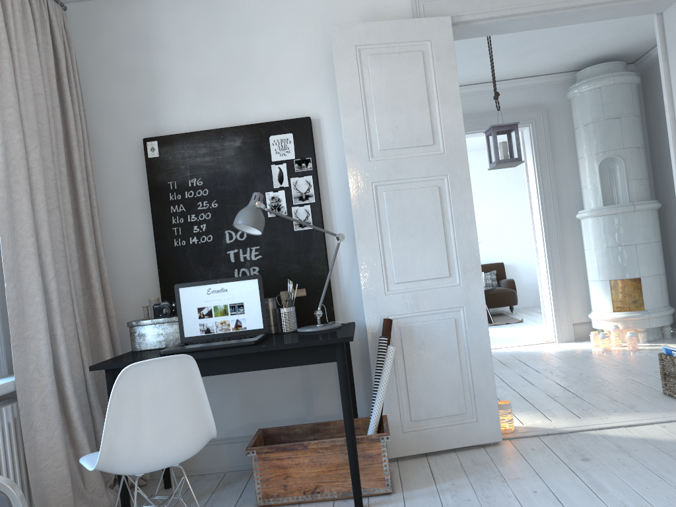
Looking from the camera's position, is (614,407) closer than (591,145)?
Yes

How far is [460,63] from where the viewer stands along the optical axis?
5429 mm

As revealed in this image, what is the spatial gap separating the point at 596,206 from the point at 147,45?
4.44 meters

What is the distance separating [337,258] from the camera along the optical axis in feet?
10.8

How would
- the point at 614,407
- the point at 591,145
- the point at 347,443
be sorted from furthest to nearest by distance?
1. the point at 591,145
2. the point at 614,407
3. the point at 347,443

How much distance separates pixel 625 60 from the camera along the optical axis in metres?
5.96

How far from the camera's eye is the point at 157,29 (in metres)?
3.33

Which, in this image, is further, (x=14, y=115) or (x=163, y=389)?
(x=14, y=115)

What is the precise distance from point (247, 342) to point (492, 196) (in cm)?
833

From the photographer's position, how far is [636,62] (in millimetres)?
6022

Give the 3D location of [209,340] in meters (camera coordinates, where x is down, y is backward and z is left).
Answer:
(0.37, -2.88, 0.63)

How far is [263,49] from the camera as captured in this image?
331 centimetres

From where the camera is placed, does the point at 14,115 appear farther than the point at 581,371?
No

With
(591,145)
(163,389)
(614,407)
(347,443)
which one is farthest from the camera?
(591,145)

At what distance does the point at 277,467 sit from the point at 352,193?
1.42 m

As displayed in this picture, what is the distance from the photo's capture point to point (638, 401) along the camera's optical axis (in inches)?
145

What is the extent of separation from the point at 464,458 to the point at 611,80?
425 cm

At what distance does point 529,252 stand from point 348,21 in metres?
7.69

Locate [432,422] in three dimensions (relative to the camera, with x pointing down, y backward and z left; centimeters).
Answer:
(85, -313, -50)

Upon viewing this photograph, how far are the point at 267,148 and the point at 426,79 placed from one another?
0.94 m

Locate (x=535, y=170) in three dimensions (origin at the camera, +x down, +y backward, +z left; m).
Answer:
(-0.99, -6.21, -2.10)

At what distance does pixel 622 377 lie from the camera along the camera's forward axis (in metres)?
4.34

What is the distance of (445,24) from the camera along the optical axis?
3181 millimetres
